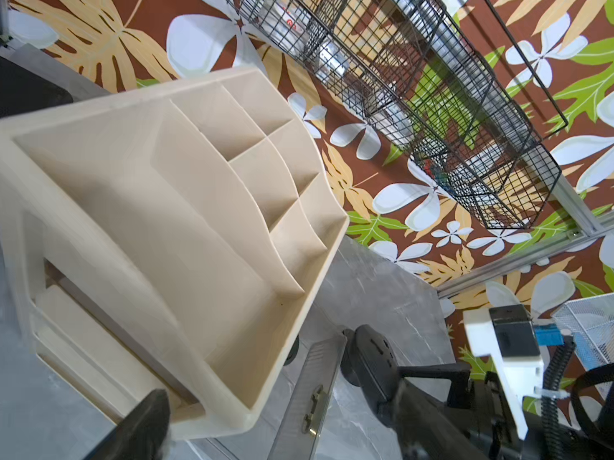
Prompt: Can you tell me the distance from the gripper's fingers to the beige organiser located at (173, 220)? Reply in plain English.
Response: Straight-line range from the fingertips to the beige organiser: 5.6 inches.

